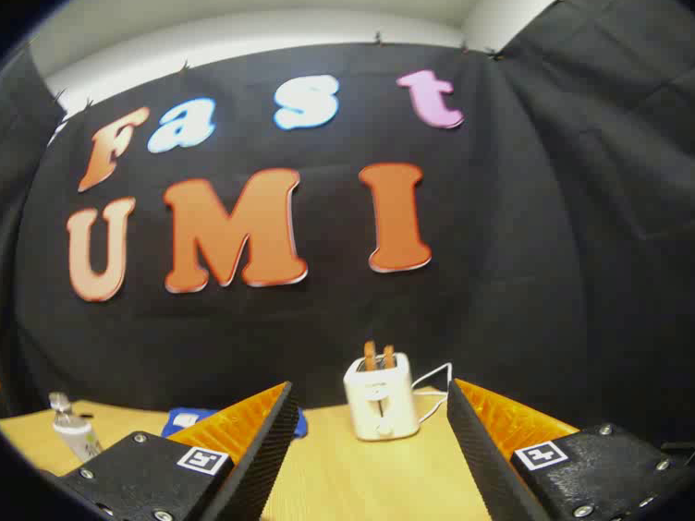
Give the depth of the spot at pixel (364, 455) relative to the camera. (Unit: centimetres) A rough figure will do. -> 41 centimetres
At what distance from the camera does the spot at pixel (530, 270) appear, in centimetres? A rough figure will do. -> 61 centimetres
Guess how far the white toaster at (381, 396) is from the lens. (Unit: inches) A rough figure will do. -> 17 inches
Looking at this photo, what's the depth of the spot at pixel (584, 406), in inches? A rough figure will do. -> 17 inches
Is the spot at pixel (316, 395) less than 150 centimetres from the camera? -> Yes
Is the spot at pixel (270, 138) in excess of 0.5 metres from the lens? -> Yes
